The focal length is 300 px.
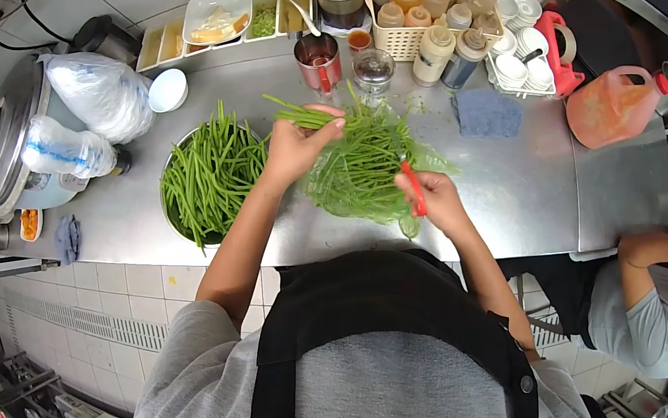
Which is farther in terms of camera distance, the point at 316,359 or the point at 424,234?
the point at 424,234

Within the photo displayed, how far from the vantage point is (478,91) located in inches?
21.75

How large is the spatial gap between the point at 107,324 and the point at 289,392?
6.779 ft

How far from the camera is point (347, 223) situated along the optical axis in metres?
0.600

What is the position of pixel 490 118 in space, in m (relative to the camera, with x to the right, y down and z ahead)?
(0.322, -0.191, 0.547)

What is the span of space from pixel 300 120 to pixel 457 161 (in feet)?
1.179

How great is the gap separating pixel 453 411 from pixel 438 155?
0.468m

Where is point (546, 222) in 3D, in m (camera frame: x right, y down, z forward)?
(0.479, 0.022, 0.559)

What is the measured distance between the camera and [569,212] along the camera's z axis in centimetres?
55.2

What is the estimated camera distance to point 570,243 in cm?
54.9

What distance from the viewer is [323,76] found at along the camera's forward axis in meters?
0.509

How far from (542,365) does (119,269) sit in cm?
199.8

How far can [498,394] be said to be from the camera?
168 mm

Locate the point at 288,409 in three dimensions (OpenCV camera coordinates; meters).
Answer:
(-0.029, 0.126, 0.160)

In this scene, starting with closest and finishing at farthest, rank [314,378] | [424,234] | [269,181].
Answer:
[314,378], [269,181], [424,234]

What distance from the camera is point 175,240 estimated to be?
24.72 inches

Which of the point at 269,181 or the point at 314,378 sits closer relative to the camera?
the point at 314,378

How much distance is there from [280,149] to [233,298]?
204mm

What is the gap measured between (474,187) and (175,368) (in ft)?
1.925

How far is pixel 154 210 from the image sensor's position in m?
0.627

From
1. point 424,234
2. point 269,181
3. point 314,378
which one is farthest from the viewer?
point 424,234

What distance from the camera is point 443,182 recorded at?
397 mm
